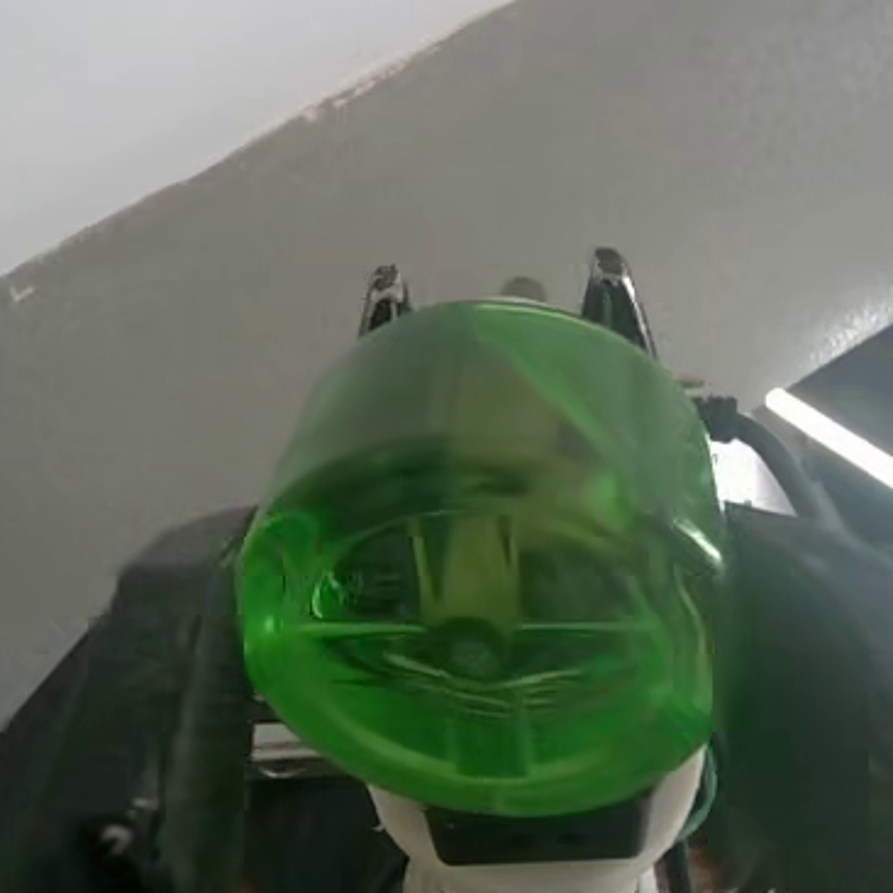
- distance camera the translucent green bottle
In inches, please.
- 3.1 inches
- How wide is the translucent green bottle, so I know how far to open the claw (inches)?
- 1.5 inches
